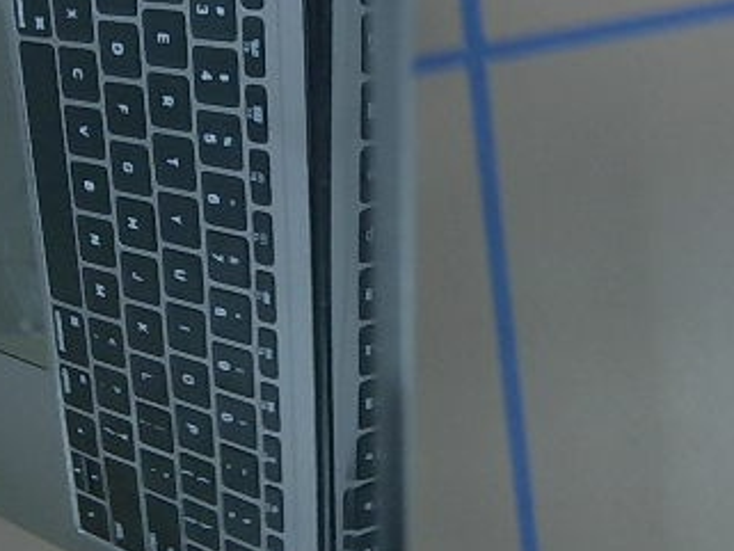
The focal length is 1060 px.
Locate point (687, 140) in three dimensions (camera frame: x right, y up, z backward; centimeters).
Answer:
(16.3, 6.9, -55.0)

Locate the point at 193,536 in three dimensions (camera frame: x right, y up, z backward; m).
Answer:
(-0.060, -0.089, -0.367)

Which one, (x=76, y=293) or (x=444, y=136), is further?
(x=444, y=136)

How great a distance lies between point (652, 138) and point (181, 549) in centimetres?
31.9

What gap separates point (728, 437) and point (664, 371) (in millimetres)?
59

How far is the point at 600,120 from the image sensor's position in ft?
1.775

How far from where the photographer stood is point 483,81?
0.526m

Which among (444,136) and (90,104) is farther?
(444,136)

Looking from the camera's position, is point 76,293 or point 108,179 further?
point 76,293

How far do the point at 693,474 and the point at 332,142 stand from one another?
41.5 centimetres

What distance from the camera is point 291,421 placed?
32.3 centimetres

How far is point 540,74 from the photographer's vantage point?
529mm

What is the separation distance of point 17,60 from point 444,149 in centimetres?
25.5

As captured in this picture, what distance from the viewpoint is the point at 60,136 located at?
1.097ft

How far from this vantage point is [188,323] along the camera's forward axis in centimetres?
33.3

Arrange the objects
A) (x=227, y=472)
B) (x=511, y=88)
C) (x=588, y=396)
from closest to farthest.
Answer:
(x=227, y=472) → (x=511, y=88) → (x=588, y=396)

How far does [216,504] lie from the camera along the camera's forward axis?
1.163 feet

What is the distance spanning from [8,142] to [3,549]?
0.310 metres

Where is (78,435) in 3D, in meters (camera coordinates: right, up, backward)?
(-0.105, -0.058, -0.385)

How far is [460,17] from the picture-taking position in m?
0.513

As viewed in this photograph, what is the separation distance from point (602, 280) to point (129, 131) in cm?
32.5

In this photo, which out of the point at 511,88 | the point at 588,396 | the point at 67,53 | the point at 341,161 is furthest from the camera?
the point at 588,396

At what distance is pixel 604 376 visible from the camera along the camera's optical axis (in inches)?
23.27
